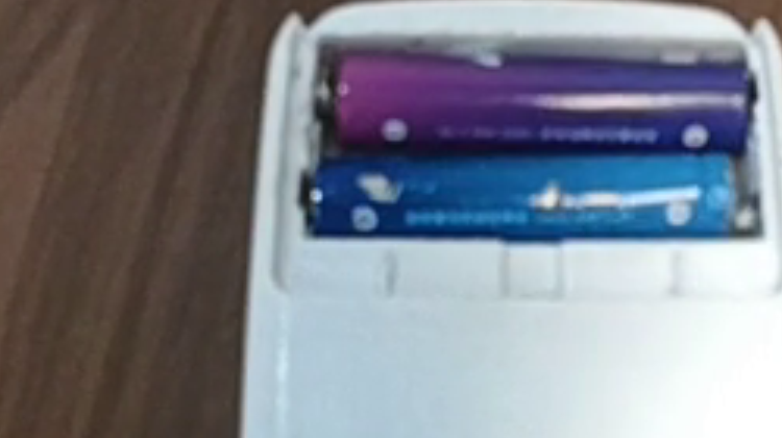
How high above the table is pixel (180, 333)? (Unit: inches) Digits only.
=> 0.0
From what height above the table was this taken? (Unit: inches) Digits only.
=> 4.5
